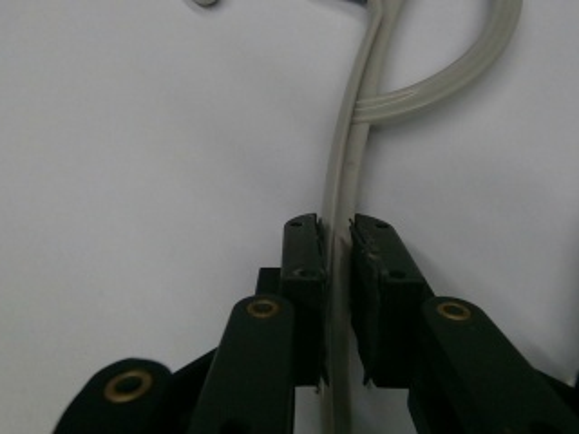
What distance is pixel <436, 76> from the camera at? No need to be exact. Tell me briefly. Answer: 13 centimeters from the camera.
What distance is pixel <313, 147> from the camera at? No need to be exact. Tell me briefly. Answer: 13 centimeters from the camera.
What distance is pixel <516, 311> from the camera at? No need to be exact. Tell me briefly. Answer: 10 centimeters from the camera.
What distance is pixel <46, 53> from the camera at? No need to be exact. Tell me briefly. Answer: 15 centimeters from the camera.
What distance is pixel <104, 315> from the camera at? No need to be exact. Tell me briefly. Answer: 12 centimeters from the camera.
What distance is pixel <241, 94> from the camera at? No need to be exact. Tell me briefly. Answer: 14 centimeters from the camera.
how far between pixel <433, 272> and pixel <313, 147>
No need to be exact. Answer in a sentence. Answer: It comes to 5 centimeters.
